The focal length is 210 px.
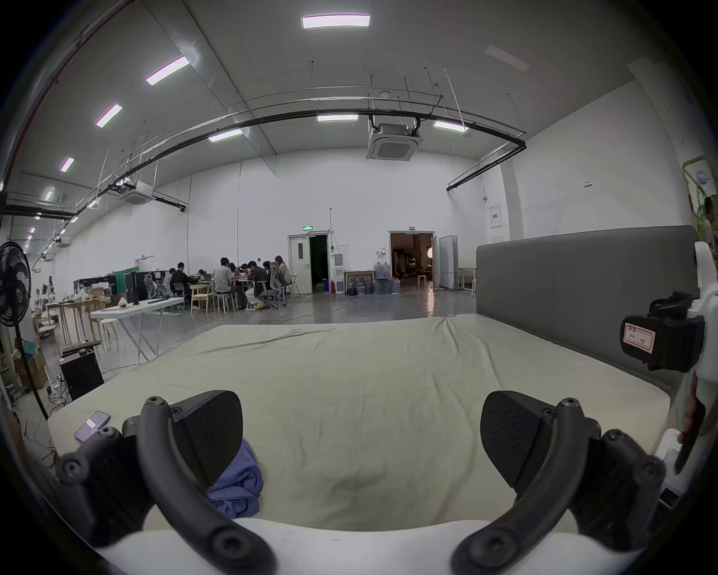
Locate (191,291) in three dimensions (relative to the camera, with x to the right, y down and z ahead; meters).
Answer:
(-4.389, 0.095, 4.462)

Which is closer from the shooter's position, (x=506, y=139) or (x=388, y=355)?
(x=388, y=355)

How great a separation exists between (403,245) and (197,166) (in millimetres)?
8885

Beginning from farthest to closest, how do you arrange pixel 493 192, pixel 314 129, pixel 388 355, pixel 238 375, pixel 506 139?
pixel 493 192
pixel 314 129
pixel 506 139
pixel 388 355
pixel 238 375

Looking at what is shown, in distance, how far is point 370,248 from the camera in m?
7.19

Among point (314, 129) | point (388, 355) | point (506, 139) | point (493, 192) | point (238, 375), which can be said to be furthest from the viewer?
point (493, 192)

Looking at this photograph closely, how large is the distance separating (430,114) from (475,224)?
5454 mm

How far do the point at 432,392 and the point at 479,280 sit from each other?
3.672 ft

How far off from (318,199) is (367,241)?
227.3cm

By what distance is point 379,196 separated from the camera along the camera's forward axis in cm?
703.7

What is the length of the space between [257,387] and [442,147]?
28.761ft

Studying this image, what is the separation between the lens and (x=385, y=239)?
719.7 cm

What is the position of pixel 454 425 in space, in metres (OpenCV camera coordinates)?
(0.227, 0.328, 0.411)

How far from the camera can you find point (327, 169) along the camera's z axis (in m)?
6.79

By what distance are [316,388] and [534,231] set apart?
26.592 ft

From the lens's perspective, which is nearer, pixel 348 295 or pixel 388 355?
pixel 388 355

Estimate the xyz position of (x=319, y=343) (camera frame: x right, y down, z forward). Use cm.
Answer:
(-20.3, 28.3, 104.9)

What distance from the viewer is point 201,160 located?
5.62 m

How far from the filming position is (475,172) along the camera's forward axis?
17.380 ft

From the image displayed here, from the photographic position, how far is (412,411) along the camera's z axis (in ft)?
1.60

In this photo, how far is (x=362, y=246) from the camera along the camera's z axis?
7167mm

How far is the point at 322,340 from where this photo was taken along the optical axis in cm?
109.9

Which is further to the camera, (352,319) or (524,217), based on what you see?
(524,217)
